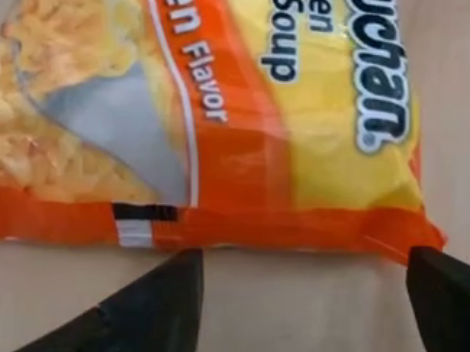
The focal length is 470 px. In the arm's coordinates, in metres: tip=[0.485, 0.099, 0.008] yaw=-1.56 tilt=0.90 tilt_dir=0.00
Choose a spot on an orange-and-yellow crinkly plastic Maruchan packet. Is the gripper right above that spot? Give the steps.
Orange-and-yellow crinkly plastic Maruchan packet: pixel (193, 118)
Going straight down, the gripper lands at: (300, 277)
Error right in the picture: about -0.026 m
Error up in the picture: about 0.024 m
Picture right, in the arm's axes = (cos(yaw), sin(yaw)) = (cos(-1.56), sin(-1.56)) = (0.011, -1.000)
Picture up, in the arm's axes = (-sin(yaw), cos(yaw)) = (1.000, 0.011)
Move = error right * picture right + error up * picture up = -0.026 * (0.011, -1.000) + 0.024 * (1.000, 0.011) = (0.024, 0.026) m
Target = tip + move = (0.485, 0.099) + (0.024, 0.026) = (0.509, 0.125) m
Distance to move = sqrt(0.024^2 + 0.026^2) = 0.035 m
Lined up (within 0.02 m)? 0.035 >= 0.02, so no
